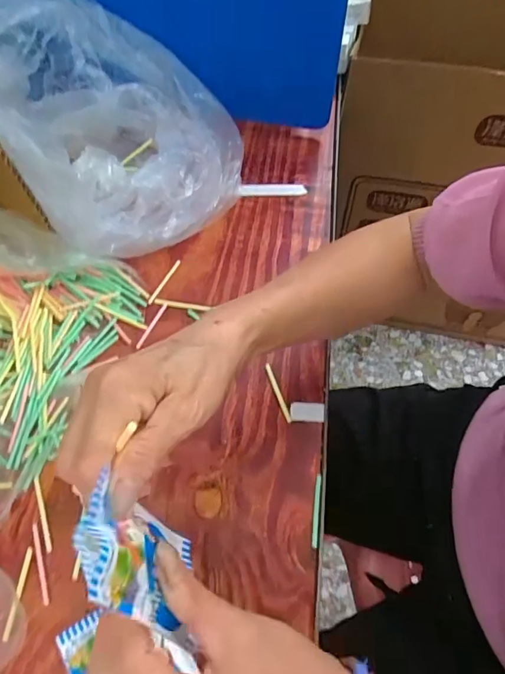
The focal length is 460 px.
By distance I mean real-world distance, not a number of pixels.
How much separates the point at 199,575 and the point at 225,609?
14.4 cm

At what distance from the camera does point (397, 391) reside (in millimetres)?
552

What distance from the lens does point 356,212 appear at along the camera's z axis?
902 mm

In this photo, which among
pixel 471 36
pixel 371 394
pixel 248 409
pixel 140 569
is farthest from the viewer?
pixel 471 36

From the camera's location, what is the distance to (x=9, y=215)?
43.9cm

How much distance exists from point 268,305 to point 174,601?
0.585 ft

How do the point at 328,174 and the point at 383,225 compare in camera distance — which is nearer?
the point at 383,225

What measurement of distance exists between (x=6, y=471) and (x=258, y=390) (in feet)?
0.75

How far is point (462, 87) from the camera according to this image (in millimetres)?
768

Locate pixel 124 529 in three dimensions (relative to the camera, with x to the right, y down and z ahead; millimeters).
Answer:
(-61, 93, 222)

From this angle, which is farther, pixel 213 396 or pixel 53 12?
pixel 53 12

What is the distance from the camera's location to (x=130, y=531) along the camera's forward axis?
22.5 centimetres

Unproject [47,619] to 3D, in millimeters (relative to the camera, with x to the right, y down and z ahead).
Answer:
(-151, 209, 341)

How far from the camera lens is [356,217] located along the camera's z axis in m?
0.91

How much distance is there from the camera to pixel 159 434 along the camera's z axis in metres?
0.24

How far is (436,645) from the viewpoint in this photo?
0.45 m

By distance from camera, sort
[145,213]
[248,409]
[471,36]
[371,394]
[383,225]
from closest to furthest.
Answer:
[383,225] < [248,409] < [145,213] < [371,394] < [471,36]

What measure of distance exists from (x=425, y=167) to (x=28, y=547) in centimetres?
89.9

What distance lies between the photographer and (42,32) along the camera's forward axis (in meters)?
0.50

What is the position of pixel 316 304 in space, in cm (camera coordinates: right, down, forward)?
(4.6, -2.3, 32.9)

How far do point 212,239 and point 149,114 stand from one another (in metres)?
0.16

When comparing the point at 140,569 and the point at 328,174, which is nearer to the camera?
the point at 140,569

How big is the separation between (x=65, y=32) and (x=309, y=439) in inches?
19.81
